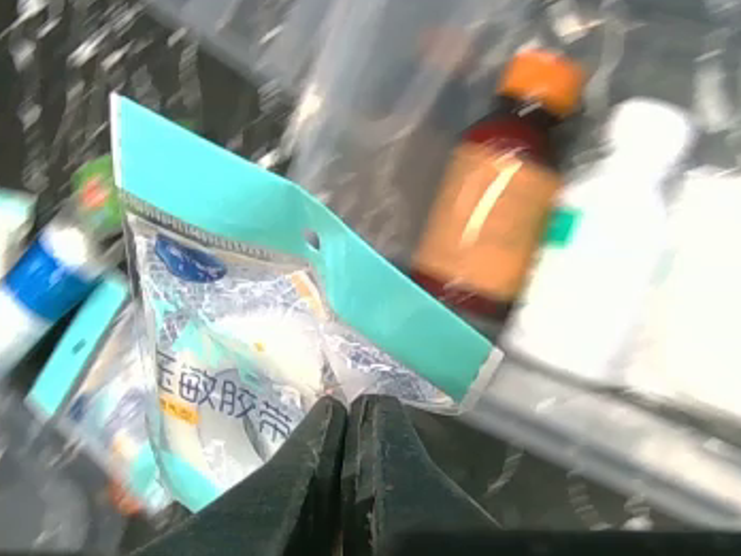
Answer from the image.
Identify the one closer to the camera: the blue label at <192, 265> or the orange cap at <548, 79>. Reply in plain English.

Pretty sure it's the blue label.

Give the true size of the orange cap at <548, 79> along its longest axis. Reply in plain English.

Maybe 2.8 centimeters.

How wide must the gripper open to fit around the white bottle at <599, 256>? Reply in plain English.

Maybe 4.1 centimeters.

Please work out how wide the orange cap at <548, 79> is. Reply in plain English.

Best guess: 2.0 centimeters.

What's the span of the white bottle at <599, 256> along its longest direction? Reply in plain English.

10.0 centimeters, roughly.

